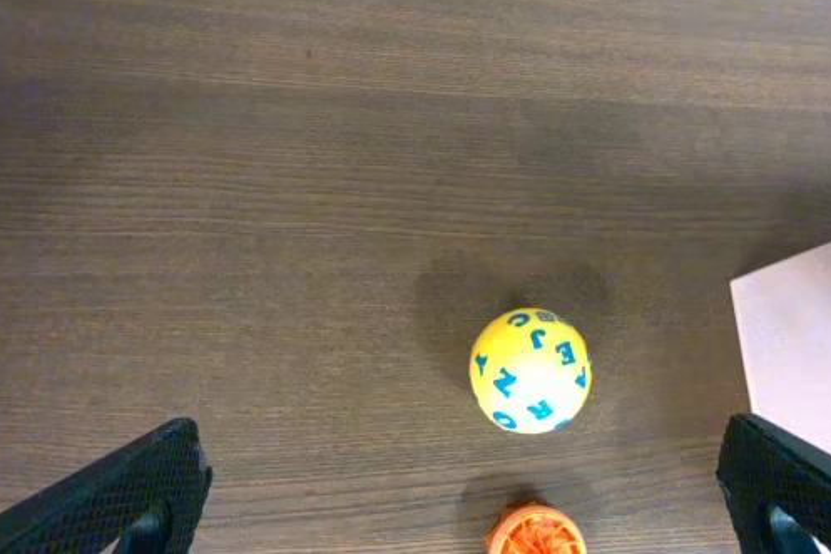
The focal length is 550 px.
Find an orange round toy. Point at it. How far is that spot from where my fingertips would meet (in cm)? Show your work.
Where the fingertips would meet: at (464, 446), depth ≈ 9.5 cm
Orange round toy: at (535, 529), depth ≈ 28.8 cm
Ahead = object depth - fingertip depth = 28.8 - 9.5 = 19.3 cm
Right of the fingertips ≈ 3.6 cm
Down from the fingertips ≈ 11.3 cm
Distance = √(ahead² + right² + down²) = √(19.3² + 3.6² + 11.3²) = 22.7 cm
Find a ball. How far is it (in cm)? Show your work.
Pixel: (530, 372)
Edge pixels: (530, 308), (530, 432)
Size in the image = 432 - 308 = 124 px
Actual size ≈ 6.3 cm
Depth = focal length × actual size / size in the image = 550 × 6.3 / 124 = 27.9 cm
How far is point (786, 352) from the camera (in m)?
0.310
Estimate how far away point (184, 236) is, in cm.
33.1
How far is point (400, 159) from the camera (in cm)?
36.3
